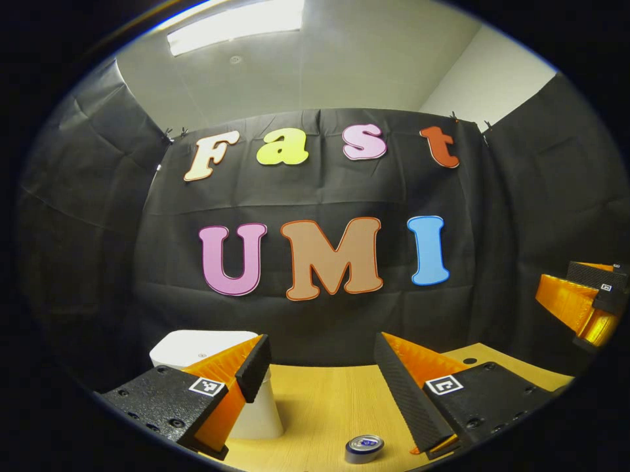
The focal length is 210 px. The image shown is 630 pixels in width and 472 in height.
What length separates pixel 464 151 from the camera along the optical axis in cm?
66.9

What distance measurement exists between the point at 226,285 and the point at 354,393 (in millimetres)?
606

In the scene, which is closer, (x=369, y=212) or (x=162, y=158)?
(x=369, y=212)

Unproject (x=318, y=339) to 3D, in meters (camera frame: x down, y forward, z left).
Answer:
(0.417, 0.650, -0.009)

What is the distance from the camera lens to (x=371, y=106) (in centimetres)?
176.3

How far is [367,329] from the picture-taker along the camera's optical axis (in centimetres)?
63.8

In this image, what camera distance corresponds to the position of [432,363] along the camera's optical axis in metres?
0.08

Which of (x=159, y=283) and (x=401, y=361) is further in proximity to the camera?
(x=159, y=283)

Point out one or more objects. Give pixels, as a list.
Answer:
- pop can (363, 448)
- white garbage bin (199, 349)
- wooden table (325, 406)

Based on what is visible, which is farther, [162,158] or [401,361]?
[162,158]

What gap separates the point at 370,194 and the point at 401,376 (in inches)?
27.09

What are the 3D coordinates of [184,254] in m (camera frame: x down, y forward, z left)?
(0.084, 0.741, 0.548)

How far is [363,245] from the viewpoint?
0.67m

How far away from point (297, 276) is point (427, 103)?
216.9cm

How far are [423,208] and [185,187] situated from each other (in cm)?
101.8

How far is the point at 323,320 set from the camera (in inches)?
25.81

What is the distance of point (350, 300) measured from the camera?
655 mm

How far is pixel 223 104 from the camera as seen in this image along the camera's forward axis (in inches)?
67.33
